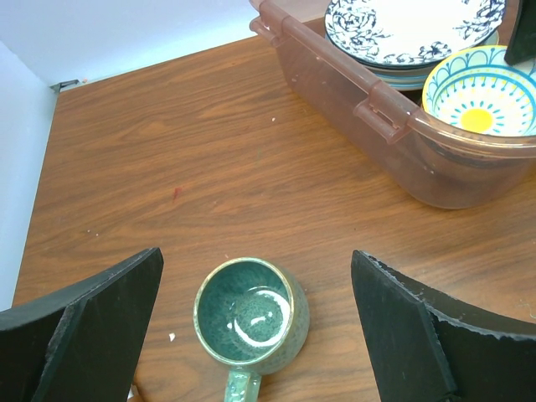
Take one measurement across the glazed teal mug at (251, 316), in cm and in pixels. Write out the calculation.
Physical size ≈ 10.4 cm
Opposite edges: (228, 261), (274, 371)
Size in pixels = √((274 − 228)² + (371 − 261)²) = 119 px
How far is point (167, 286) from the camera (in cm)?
39.6
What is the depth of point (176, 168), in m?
0.478
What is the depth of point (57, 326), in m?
0.075
